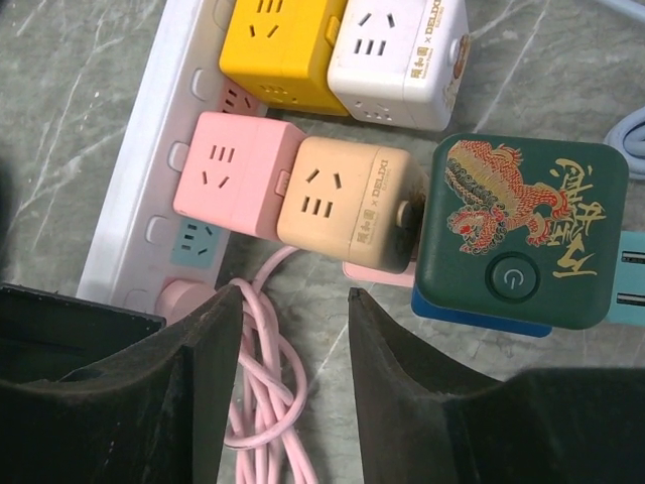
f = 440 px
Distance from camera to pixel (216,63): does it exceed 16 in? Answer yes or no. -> no
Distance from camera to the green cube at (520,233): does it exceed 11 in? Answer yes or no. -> no
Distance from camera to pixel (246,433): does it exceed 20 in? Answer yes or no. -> no
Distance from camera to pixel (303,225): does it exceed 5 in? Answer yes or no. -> yes
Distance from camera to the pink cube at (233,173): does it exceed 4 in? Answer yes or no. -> yes
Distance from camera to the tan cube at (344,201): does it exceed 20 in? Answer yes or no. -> no
